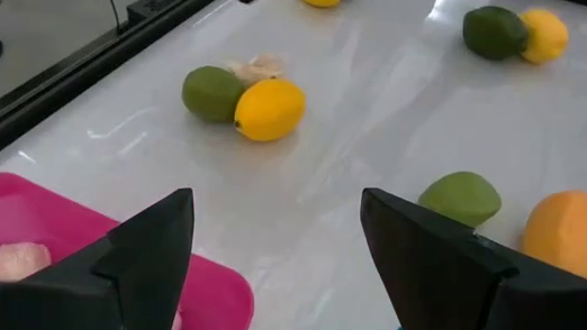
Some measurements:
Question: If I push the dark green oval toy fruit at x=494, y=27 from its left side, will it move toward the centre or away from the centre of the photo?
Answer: away from the centre

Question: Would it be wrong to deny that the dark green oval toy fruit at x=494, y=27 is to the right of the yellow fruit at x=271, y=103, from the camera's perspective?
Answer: yes

